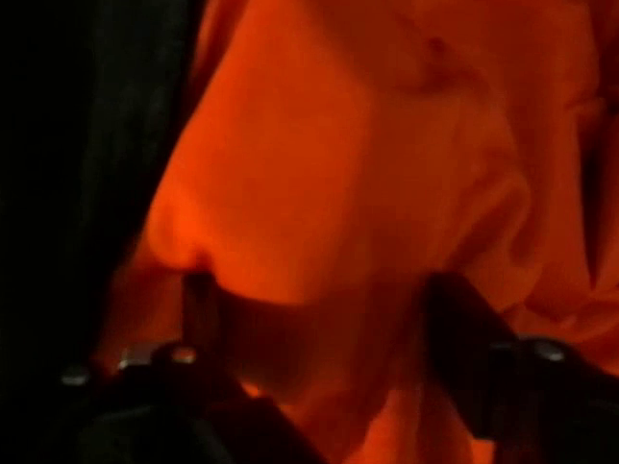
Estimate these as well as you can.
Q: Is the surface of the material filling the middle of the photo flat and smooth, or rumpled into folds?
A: It is rumpled into soft, uneven folds.
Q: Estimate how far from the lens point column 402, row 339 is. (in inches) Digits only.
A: 6.8
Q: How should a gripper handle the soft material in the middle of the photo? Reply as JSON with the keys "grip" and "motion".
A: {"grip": "pinch a raised fold gently but firmly", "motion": "lift slowly so it does not snag or slip"}
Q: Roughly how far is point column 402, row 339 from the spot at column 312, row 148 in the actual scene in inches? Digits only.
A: 2.1
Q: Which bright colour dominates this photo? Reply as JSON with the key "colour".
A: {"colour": "orange"}
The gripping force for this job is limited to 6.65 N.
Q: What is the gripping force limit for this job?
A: The gripping force is limited to 6.65 N.
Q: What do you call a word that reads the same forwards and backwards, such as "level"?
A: It is called a palindrome.
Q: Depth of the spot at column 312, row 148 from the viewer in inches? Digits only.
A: 6.0
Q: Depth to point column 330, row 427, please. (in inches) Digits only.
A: 6.5
